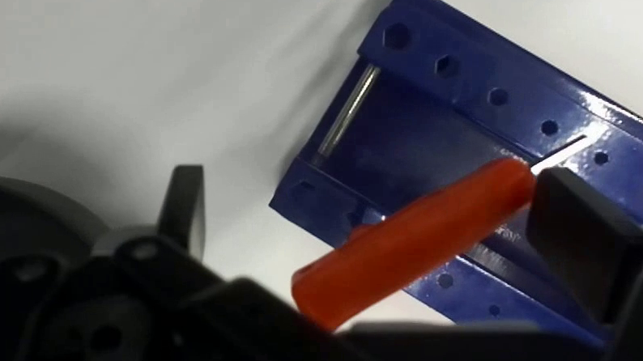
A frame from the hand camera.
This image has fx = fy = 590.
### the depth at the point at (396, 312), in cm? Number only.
32.5

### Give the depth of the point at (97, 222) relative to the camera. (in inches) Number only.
12.8

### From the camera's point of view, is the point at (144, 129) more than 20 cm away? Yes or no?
Yes.

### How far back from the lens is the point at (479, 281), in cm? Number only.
26.9

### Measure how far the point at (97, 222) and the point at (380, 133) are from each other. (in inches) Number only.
6.4

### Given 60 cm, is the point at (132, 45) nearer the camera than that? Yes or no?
Yes.

